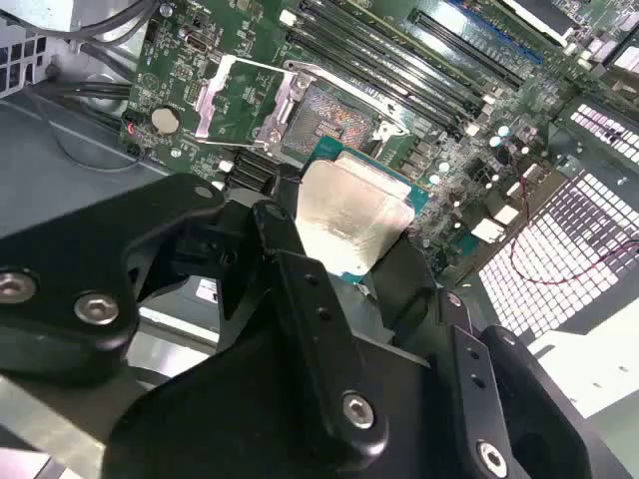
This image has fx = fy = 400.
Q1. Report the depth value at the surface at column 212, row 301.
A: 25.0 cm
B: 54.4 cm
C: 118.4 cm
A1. A

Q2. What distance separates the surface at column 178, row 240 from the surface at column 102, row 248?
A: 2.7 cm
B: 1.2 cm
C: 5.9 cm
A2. A

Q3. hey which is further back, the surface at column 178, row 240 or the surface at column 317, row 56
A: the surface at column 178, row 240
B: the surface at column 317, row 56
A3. B

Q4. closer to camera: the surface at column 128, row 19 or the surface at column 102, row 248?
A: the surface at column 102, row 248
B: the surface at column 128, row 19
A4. A

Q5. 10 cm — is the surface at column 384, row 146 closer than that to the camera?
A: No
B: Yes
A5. A

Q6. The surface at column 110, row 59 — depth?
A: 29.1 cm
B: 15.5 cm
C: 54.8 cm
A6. A

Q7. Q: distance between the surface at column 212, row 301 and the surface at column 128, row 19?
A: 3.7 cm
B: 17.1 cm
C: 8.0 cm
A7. B

